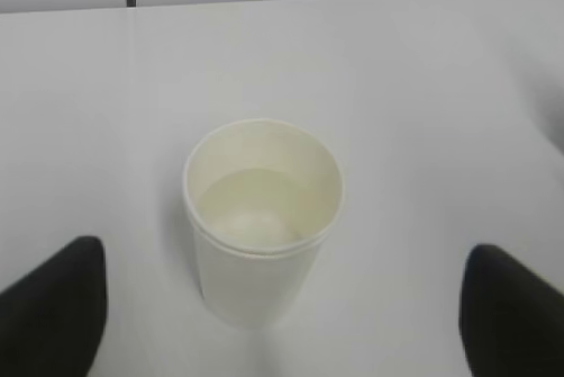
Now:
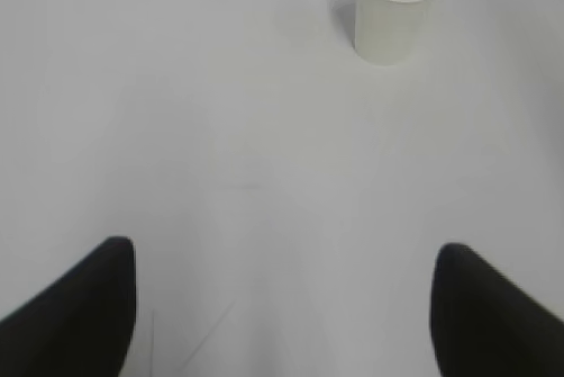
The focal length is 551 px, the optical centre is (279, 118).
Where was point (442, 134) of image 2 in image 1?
out of view
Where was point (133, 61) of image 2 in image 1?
out of view
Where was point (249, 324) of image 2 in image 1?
out of view
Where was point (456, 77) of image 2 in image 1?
[381, 337]
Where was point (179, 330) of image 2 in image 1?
out of view
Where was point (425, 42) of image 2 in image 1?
[322, 262]
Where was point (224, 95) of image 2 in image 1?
out of view
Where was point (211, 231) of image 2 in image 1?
out of view
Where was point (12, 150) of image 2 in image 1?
out of view
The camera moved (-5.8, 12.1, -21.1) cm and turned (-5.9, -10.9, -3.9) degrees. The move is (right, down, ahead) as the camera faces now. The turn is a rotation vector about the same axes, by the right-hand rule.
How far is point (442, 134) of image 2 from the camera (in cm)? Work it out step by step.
In image 1: out of view, so can't triangulate
Estimated depth ≈ 43.9 cm
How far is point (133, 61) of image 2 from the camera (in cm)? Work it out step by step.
In image 1: out of view, so can't triangulate
Estimated depth ≈ 47.9 cm
